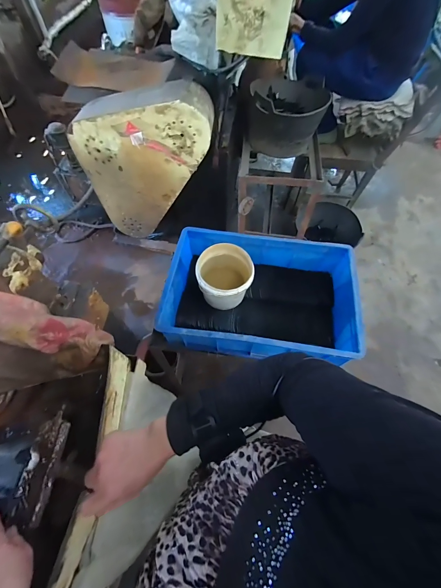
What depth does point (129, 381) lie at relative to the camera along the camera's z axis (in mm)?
609

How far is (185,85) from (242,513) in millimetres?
1169

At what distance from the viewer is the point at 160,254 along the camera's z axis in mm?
1592

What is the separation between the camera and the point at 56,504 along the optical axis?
498 mm

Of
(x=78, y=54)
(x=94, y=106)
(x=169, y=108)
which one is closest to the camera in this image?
(x=169, y=108)

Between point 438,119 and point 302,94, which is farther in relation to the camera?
point 438,119

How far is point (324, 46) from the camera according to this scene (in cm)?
120.9

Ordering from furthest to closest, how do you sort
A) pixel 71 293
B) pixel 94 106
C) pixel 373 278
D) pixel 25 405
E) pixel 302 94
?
pixel 373 278 → pixel 302 94 → pixel 94 106 → pixel 71 293 → pixel 25 405

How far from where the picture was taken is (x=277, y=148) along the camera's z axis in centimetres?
118.0

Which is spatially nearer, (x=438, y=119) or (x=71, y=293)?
(x=71, y=293)

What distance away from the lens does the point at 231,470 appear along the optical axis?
270 mm

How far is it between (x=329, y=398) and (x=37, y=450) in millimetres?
523

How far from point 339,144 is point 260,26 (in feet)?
3.17

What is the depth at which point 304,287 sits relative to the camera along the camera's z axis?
2.810 ft

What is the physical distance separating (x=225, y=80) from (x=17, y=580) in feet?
4.34

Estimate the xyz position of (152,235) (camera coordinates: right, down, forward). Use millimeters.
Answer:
(-443, -376, 1651)

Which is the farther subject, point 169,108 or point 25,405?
point 169,108

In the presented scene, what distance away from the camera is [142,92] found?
0.93m

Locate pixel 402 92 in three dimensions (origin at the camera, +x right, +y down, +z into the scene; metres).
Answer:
(0.886, -0.979, 1.240)

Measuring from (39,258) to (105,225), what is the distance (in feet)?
3.97

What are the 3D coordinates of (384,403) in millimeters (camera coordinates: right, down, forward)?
(145, 97, 225)

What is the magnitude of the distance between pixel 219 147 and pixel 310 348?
0.95m

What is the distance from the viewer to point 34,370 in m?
0.54
